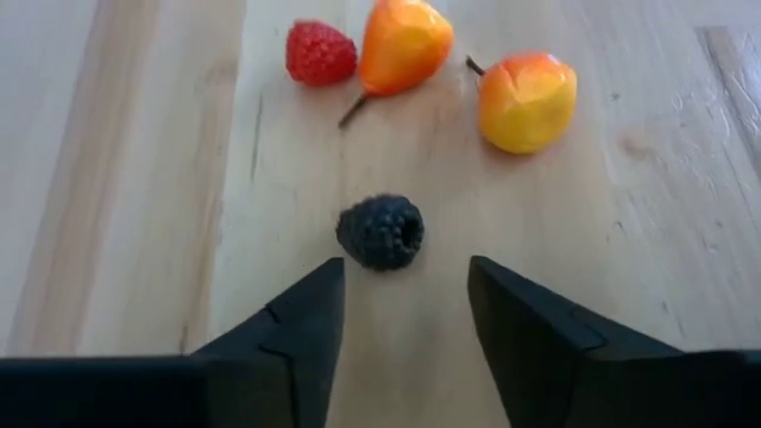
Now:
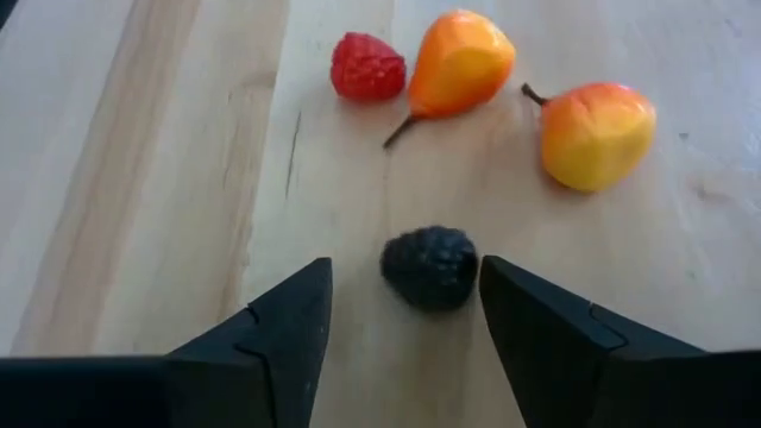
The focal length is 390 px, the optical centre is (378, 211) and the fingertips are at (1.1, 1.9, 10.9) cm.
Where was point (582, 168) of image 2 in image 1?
[514, 133]
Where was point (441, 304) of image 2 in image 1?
[390, 264]
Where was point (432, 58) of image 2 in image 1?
[375, 40]
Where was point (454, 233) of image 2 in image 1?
[398, 199]
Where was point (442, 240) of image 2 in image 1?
[385, 206]
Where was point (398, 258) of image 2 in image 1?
[349, 226]
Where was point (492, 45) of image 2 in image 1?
[429, 23]
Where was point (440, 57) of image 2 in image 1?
[382, 38]
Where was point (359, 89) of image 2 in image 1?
[312, 74]
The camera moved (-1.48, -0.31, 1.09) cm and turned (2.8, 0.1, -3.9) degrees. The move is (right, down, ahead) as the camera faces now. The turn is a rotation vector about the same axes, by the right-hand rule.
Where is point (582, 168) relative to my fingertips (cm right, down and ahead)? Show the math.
In image 1: (514, 133)
Lens distortion: small
Without the rotation = (514, 133) rotated by (-2.8, -0.1, 3.9) degrees = (516, 162)
Parallax in x = 516 - 582 = -66 px
Pixels from centre = 516 - 378 = 138 px
Depth = (focal length * move right - pixels from centre * move ahead) / parallax = (390 * (-1.48) - 138 * 1.09) / (-66) = (-577.2 - 150.42) / (-66) = -727.62 / (-66) = 11.0 cm
Right of the camera = (x - centre x) * depth / focal length = (582 - 378) * 11.0 / 390 = 5.8 cm
Down from the camera = (y - centre y) * depth / focal length = (168 - 211) * 11.0 / 390 = -1.2 cm
Offset = (right, down, depth) - fingertips = (5.8, -1.2, 11.0) - (1.1, 1.9, 10.9) = (4.7, -3.1, 0.1) cm
Between the fingers? no
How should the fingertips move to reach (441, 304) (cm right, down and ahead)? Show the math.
In image 1: (390, 264)
Lens distortion: small
Without the rotation = (390, 264) rotated by (-2.8, -0.1, 3.9) degrees = (385, 284)
Parallax in x = 385 - 441 = -56 px
Pixels from centre = 385 - 378 = 7 px
Depth = (focal length * move right - pixels from centre * move ahead) / parallax = (390 * (-1.48) - 7 * 1.09) / (-56) = (-577.2 - 7.63) / (-56) = -584.83 / (-56) = 10.4 cm
Right of the camera = (x - centre x) * depth / focal length = (441 - 378) * 10.4 / 390 = 1.7 cm
Down from the camera = (y - centre y) * depth / focal length = (304 - 211) * 10.4 / 390 = 2.5 cm
Offset = (right, down, depth) - fingertips = (1.7, 2.5, 10.4) - (1.1, 1.9, 10.9) = (0.6, 0.6, -0.5) cm
Between the fingers? yes
